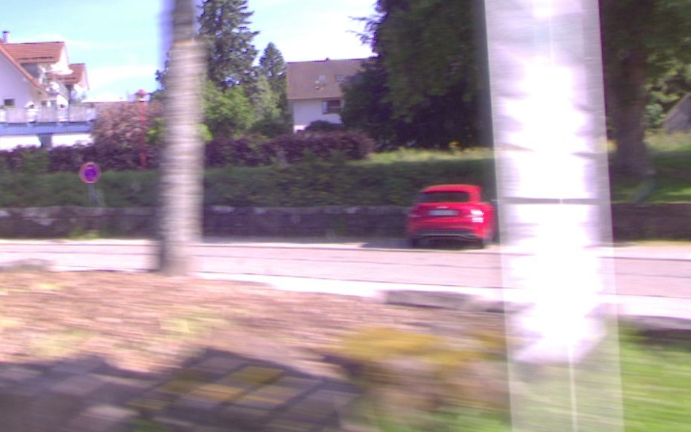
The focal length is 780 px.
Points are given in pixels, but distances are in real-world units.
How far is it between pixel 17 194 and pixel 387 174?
12575mm

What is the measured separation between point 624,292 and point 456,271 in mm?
3119

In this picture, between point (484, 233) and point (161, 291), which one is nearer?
point (161, 291)

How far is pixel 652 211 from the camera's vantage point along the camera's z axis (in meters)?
21.5

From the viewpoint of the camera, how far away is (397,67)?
26.7 metres

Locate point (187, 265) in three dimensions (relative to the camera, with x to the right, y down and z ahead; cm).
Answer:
(-114, 35, 553)

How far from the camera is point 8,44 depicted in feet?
202

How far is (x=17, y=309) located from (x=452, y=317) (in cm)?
262

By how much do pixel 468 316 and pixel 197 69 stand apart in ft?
8.54

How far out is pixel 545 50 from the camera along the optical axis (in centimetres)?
290

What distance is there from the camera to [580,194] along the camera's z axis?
3.15 meters

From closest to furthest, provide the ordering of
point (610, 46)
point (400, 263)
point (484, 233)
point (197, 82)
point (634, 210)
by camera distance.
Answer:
point (197, 82), point (400, 263), point (484, 233), point (634, 210), point (610, 46)

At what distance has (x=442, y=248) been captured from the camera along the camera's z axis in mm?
18702

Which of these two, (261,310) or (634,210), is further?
(634,210)

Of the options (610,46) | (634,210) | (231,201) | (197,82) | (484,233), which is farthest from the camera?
(231,201)

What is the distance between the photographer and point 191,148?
18.7 ft

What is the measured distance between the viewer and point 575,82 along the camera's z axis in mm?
3149

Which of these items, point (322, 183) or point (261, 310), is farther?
point (322, 183)

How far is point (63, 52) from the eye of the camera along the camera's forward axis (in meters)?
63.1

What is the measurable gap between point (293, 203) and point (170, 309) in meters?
20.3

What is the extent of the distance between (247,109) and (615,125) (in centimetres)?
4799

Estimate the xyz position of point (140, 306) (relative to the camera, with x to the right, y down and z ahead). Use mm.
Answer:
(-1208, 520, 4494)

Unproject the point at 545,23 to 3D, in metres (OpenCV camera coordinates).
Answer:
(0.70, -0.67, 2.95)
